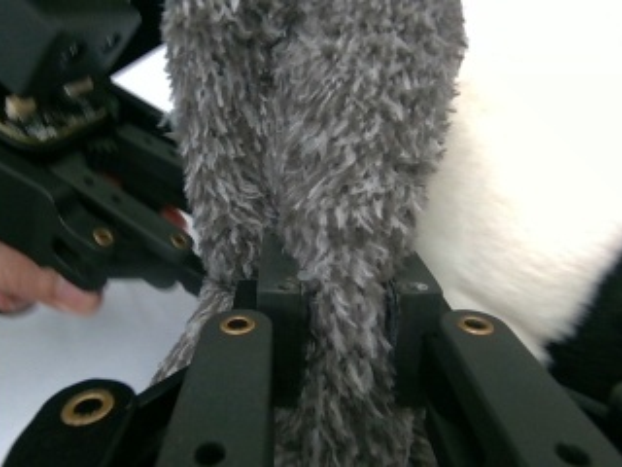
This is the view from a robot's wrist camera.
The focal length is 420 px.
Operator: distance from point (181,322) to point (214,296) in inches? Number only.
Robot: 5.9
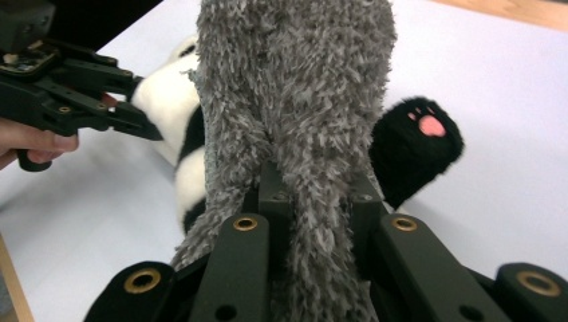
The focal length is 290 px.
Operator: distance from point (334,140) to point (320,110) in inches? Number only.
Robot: 0.4
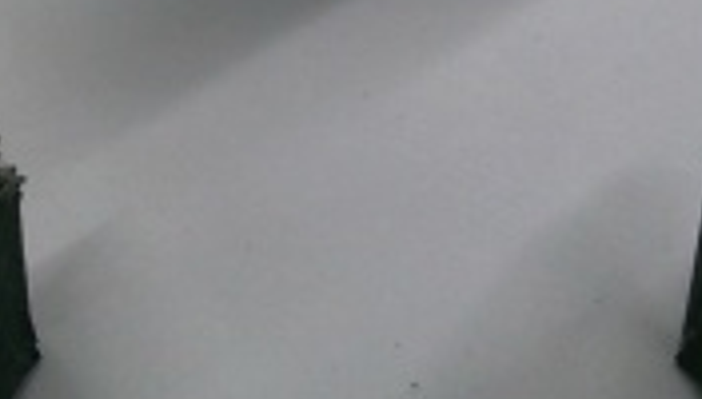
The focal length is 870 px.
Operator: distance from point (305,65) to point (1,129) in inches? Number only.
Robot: 2.0
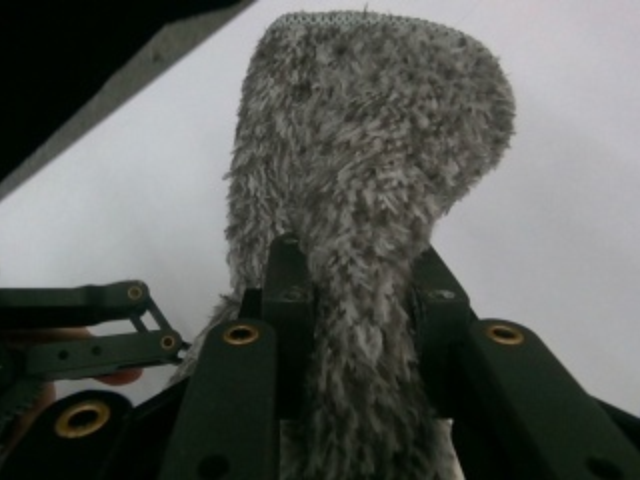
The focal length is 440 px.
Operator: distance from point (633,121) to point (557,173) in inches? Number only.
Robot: 1.9
